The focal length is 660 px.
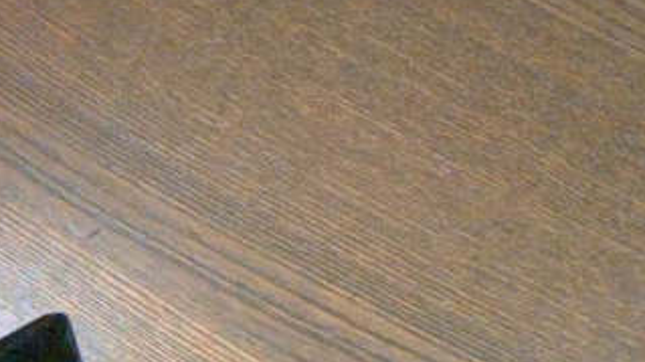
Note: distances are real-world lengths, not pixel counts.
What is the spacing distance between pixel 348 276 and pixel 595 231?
0.097m

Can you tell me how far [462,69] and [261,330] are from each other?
130 millimetres

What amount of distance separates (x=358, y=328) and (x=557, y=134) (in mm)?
109

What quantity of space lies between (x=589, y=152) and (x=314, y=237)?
0.374 feet

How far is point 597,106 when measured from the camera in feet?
0.821

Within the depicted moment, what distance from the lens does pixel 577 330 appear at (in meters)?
0.244

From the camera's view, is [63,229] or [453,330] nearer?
[453,330]

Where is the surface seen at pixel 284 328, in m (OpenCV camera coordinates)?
(-0.014, 0.057, 0.265)

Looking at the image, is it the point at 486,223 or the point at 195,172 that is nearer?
the point at 486,223

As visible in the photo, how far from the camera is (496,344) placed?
0.818 feet

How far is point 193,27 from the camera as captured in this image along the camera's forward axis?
0.934ft

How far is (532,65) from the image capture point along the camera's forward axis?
0.257 m

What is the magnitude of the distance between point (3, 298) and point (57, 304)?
2.3 centimetres

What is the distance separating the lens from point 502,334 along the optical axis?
249mm

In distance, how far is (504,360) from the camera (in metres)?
0.248

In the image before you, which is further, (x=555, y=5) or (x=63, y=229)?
(x=63, y=229)

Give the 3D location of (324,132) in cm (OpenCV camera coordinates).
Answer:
(0.2, -2.0, 27.0)

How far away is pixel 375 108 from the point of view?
26.7cm

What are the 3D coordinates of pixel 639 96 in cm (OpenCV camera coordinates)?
(12.7, -3.3, 24.8)

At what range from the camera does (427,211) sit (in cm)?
25.9

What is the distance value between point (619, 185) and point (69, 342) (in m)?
0.211
